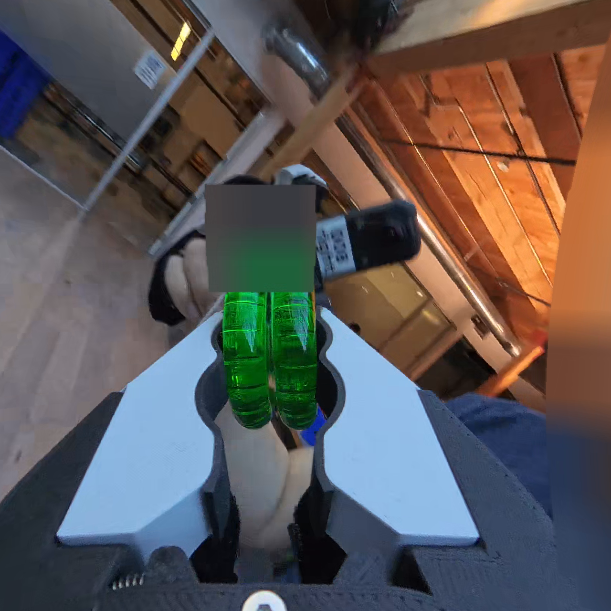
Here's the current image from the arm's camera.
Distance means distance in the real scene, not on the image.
> The point at (x=171, y=53) to the point at (x=305, y=460), how far? A rough figure will do. Say it as you would aloud.
Seventeen feet
> Is the point at (x=464, y=483) less than 0.1 feet out from the lens? Yes or no?
No
> Compare the depth of the point at (x=14, y=72) and the point at (x=10, y=185); which is closer to the camera?
The point at (x=10, y=185)
> The point at (x=464, y=483) and the point at (x=10, y=185): distance? A rough figure will do. Say it as you would aloud.
Fifteen feet
> If I'm looking through this camera, how far away is the point at (x=7, y=139)? A rough figure will do. Say it as you would aloud.
Fourteen feet
